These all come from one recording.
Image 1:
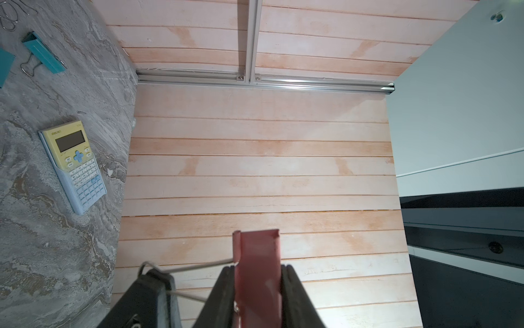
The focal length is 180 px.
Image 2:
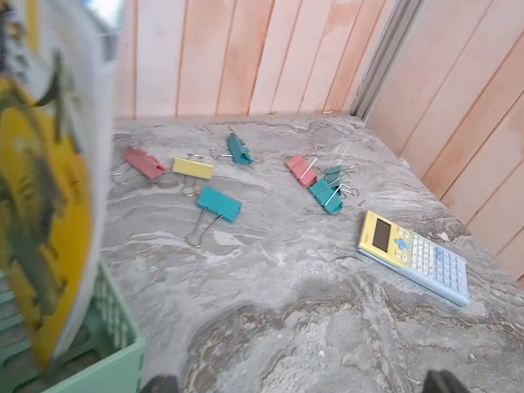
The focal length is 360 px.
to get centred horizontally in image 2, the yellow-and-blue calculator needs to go left.
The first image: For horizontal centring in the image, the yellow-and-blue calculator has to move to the right.
